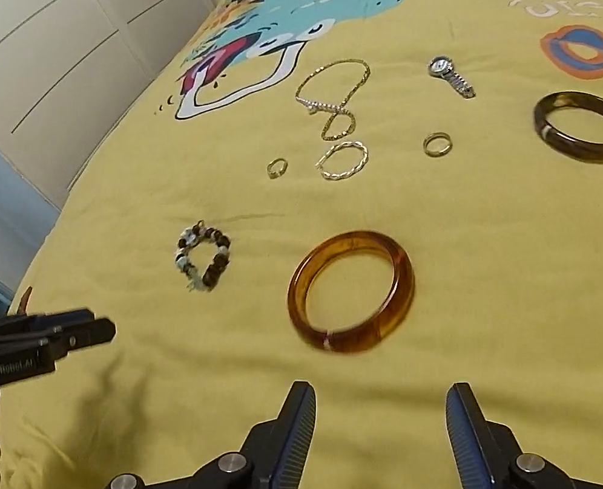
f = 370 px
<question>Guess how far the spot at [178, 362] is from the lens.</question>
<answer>25.2 cm.</answer>
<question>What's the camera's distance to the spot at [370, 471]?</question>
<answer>That's 14.5 cm.</answer>
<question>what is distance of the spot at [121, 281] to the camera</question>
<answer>Maybe 35.8 cm.</answer>
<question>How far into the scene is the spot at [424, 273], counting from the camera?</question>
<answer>Estimated at 19.3 cm.</answer>
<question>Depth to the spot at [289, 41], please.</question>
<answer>52.7 cm, roughly.</answer>
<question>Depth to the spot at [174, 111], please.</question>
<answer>Around 59.5 cm.</answer>
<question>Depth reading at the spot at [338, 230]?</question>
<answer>It's roughly 24.3 cm from the lens.</answer>
